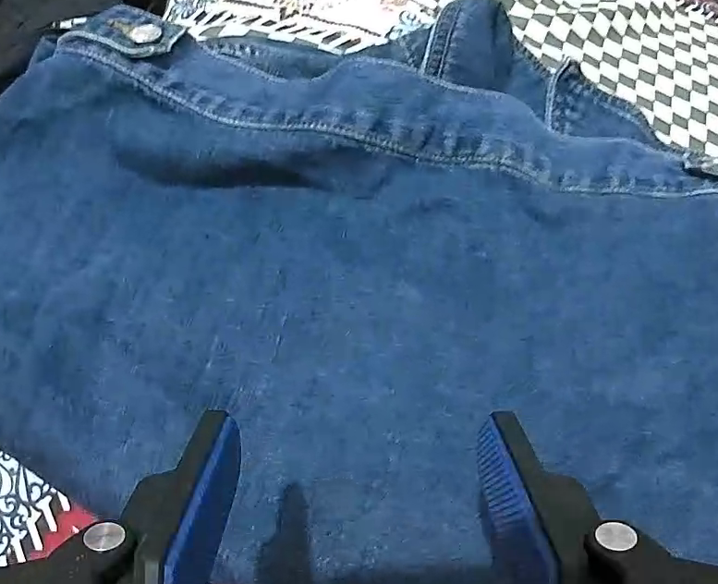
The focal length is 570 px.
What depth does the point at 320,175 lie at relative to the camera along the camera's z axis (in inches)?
9.35

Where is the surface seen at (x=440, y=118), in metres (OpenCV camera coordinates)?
(0.037, -0.078, 0.247)

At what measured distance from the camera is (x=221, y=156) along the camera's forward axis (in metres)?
0.241

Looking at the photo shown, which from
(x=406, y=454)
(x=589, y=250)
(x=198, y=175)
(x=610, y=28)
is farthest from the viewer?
(x=610, y=28)

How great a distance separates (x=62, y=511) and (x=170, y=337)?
0.079 meters

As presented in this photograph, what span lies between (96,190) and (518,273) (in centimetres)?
18.4

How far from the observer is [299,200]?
23.6cm

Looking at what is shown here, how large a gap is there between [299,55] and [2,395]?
0.208 metres

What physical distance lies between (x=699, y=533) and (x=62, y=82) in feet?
1.033

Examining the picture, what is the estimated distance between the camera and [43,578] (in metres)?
0.063

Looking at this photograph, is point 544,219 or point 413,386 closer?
point 413,386

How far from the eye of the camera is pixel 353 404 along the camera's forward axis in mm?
186

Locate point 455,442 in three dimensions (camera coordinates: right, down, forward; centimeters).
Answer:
(3.0, 4.7, 17.5)

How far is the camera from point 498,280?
0.211 m

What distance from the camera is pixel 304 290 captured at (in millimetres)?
211

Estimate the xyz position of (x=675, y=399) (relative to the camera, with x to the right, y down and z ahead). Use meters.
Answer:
(0.103, 0.035, 0.164)

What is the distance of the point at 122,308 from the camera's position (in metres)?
0.205

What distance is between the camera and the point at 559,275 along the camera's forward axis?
0.683ft

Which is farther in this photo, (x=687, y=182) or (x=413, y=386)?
(x=687, y=182)

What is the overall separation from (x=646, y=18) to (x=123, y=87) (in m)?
0.387

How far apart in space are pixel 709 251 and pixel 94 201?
0.261 metres

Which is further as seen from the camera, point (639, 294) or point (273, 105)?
point (273, 105)

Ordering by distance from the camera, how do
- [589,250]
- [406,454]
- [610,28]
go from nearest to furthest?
[406,454], [589,250], [610,28]
